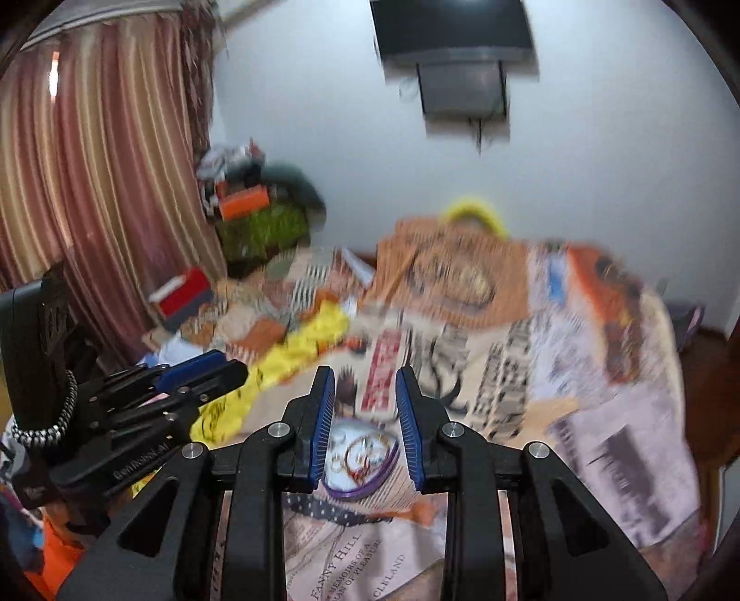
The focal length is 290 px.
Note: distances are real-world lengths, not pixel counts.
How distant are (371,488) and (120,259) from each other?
5.712ft

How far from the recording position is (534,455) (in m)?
0.061

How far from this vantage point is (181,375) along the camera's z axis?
0.530ft

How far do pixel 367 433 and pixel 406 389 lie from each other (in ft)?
0.826

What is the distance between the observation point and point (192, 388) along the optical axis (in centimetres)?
14.6

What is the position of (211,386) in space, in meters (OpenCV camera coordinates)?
(-0.091, 0.049, 0.152)

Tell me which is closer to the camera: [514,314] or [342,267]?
[514,314]

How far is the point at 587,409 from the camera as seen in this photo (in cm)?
26.7

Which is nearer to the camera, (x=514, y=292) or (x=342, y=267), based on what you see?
(x=514, y=292)

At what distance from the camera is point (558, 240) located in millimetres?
1189

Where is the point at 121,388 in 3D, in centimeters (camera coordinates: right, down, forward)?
(-15.8, 5.4, 13.3)

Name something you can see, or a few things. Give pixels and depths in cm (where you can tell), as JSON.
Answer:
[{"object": "curtain", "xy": [93, 185]}, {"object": "red box", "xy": [185, 295], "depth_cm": 107.6}]

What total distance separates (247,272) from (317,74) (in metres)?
1.329

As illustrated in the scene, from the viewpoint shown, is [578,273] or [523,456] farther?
[578,273]

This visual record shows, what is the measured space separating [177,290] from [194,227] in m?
0.740

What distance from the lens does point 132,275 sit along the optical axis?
128.4cm

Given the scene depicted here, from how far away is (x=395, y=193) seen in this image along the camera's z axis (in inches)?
59.15

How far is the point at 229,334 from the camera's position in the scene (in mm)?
829
